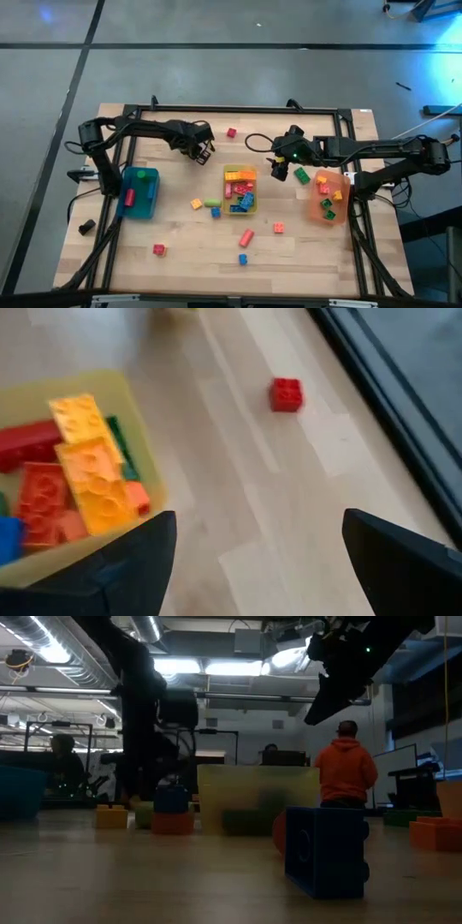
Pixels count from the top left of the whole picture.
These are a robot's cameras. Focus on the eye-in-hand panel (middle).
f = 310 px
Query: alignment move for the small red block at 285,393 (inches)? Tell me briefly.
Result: Translate 2.0 inches right and 1.0 inches up.
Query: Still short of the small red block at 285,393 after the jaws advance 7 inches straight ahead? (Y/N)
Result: Y.
